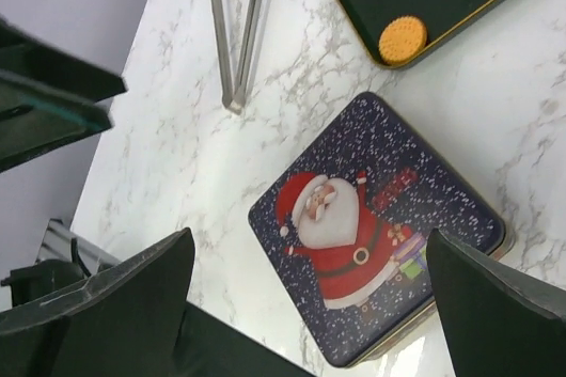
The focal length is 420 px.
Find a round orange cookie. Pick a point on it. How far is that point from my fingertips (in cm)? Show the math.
Where the fingertips would meet: pixel (307, 242), depth ≈ 14.9 cm
Round orange cookie: pixel (404, 36), depth ≈ 40.3 cm
Ahead = object depth - fingertip depth = 40.3 - 14.9 = 25.4 cm
Right of the fingertips ≈ 9.0 cm
Down from the fingertips ≈ -16.4 cm
Total distance = √(ahead² + right² + down²) = √(25.4² + 9.0² + (-16.4)²) = 31.5 cm
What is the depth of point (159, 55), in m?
0.669
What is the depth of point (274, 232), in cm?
37.7
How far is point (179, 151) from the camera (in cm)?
58.2
